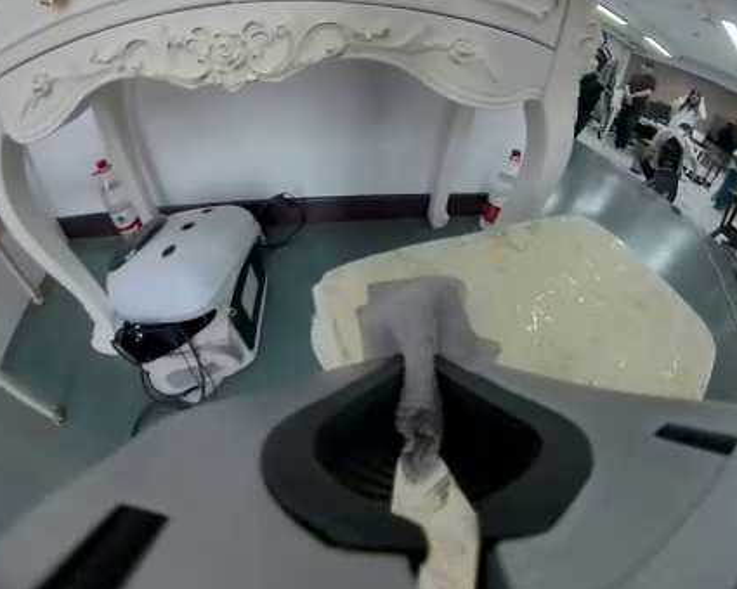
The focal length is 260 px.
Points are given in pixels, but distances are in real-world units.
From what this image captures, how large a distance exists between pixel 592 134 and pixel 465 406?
481.4 centimetres

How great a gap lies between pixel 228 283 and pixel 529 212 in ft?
1.878

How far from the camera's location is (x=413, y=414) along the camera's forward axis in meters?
0.101

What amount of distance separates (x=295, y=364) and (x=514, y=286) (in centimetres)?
51.9

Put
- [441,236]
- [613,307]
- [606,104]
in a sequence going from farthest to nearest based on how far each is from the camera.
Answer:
[606,104], [441,236], [613,307]

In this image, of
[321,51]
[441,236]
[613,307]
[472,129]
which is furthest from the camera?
[441,236]

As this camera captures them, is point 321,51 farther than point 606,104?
No

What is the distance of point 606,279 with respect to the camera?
182mm

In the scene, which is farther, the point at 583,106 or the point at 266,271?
the point at 583,106

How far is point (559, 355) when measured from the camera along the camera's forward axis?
0.498ft

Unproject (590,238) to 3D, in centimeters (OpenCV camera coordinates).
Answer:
(23.9, -5.1, 21.8)

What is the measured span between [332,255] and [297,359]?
1.051ft

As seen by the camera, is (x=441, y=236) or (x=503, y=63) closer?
(x=503, y=63)

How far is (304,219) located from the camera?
2.744 feet

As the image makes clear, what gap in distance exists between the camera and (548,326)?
0.163 metres

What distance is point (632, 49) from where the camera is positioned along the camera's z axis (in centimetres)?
183.5

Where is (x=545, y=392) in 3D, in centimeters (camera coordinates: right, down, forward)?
(5.3, 3.3, 7.1)

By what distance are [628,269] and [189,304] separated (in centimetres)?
60.9

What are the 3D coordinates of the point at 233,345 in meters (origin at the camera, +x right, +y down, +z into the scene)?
(-0.251, 0.101, 0.487)

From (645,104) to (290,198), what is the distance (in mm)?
5539

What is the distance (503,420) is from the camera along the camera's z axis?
0.068 meters

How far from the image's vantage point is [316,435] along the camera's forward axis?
0.070 m

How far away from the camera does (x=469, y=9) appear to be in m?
0.152
